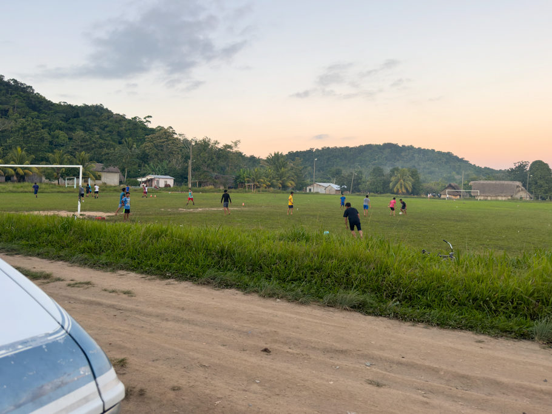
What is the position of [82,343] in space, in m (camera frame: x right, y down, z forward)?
(-0.73, 0.52, 1.43)

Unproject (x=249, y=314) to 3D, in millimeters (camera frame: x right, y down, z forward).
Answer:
(-350, 1422, 5004)

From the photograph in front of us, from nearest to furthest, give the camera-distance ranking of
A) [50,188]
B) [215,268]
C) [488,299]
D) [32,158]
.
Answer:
[488,299] < [215,268] < [50,188] < [32,158]

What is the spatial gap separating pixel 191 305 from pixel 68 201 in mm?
31672

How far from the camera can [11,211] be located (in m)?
21.0

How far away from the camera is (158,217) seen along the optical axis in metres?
20.2

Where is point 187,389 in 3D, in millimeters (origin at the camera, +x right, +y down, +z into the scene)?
(-712, 1463, 3025)

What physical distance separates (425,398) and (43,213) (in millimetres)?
21828

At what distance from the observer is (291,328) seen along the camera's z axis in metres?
4.56

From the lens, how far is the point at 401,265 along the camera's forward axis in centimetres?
626

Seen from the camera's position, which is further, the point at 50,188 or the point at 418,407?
the point at 50,188

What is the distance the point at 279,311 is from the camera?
5.21m

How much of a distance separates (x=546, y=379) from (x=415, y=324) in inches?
63.5

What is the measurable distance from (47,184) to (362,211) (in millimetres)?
43134

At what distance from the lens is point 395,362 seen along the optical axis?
371 centimetres

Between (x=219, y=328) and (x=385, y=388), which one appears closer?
(x=385, y=388)

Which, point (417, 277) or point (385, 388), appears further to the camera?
point (417, 277)

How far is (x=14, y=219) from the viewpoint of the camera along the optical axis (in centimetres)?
1088

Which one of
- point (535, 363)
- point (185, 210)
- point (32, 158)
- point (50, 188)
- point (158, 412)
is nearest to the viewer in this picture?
point (158, 412)

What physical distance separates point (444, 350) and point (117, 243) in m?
6.85

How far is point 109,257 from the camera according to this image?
7.84 m

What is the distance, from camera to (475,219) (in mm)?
26500

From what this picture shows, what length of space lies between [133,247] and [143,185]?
33383mm
